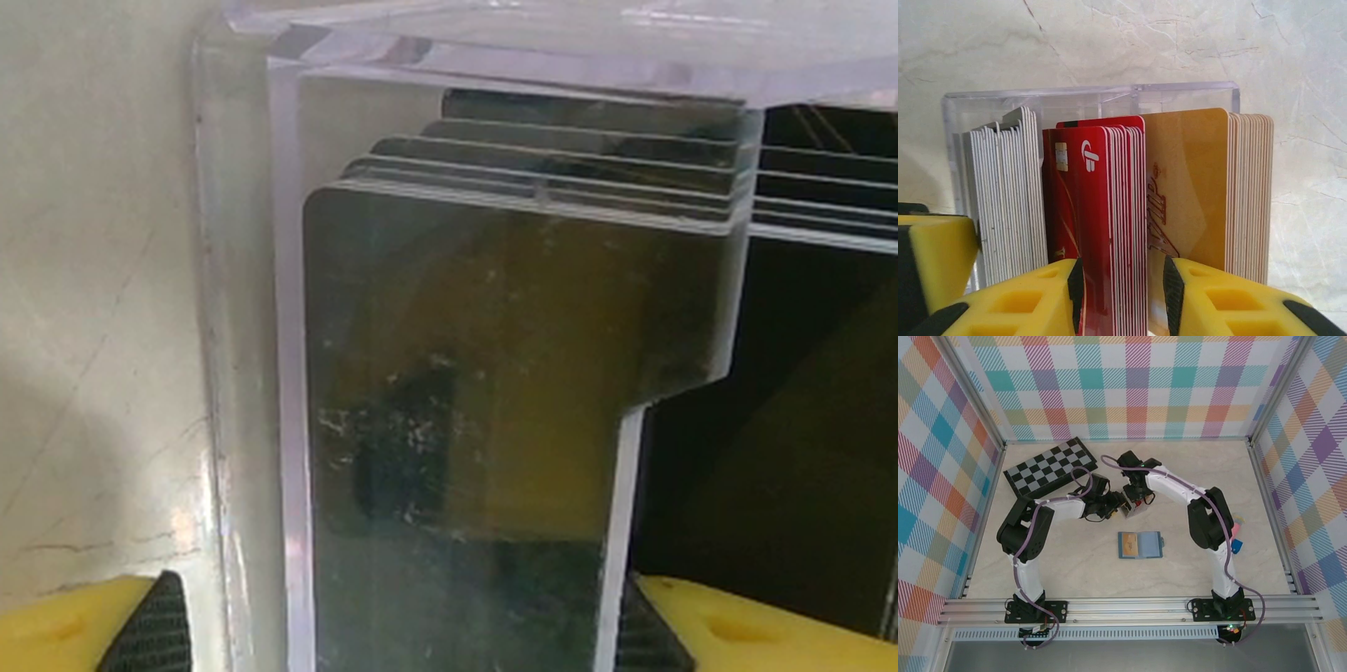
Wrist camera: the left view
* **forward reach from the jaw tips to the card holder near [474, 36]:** 4 cm
